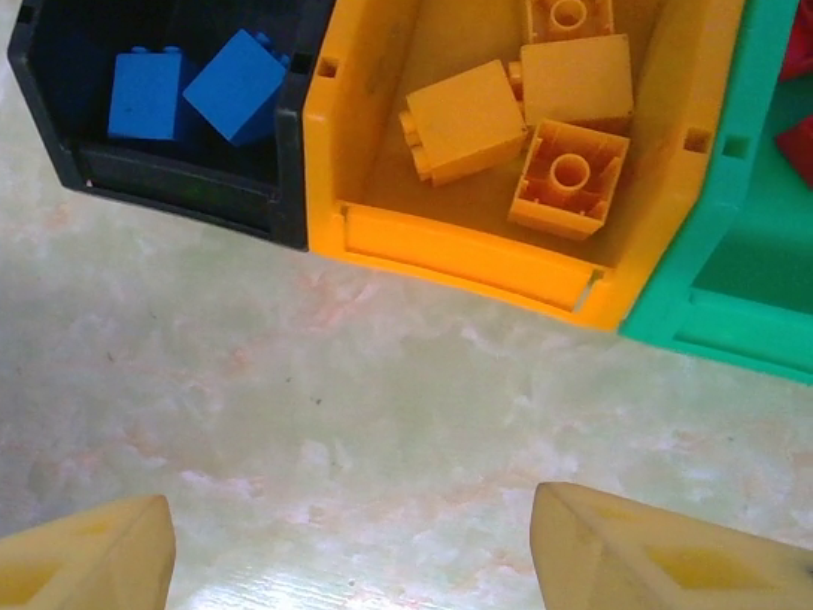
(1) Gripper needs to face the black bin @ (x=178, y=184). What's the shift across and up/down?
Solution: Left 6.9 cm, up 1.1 cm.
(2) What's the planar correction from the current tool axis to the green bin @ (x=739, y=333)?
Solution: Right 13.2 cm, down 2.2 cm.
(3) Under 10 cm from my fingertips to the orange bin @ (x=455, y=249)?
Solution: Nope.
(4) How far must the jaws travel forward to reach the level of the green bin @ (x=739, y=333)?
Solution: 10.0 cm.
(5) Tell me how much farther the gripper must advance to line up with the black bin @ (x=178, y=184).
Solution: 16.7 cm.
